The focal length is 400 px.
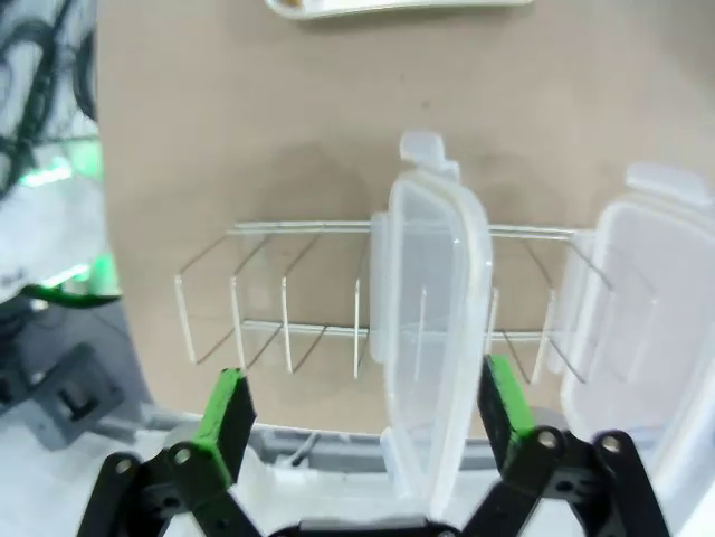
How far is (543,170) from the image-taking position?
27.7 centimetres

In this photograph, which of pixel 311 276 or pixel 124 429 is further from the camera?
pixel 124 429

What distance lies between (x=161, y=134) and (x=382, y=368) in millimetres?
280

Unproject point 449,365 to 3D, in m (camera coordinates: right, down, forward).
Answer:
(0.040, 0.039, 0.170)

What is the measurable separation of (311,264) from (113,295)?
39.5cm

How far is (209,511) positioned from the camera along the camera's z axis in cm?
7.4

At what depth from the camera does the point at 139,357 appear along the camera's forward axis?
15.37 inches

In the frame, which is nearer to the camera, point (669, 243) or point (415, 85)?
point (669, 243)

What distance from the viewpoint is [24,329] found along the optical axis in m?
1.657

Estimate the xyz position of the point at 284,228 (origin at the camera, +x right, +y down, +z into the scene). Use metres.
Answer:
(-0.058, -0.037, 0.318)

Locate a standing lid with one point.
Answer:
(431, 337)

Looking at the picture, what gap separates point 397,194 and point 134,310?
28.4 cm

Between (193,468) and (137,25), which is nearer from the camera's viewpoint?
(193,468)

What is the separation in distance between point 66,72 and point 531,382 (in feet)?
2.266

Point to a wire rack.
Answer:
(264, 327)

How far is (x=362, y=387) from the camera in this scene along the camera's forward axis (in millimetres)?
361

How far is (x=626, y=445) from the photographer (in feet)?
0.262

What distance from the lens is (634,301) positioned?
0.743ft

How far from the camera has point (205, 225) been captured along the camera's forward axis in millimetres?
327
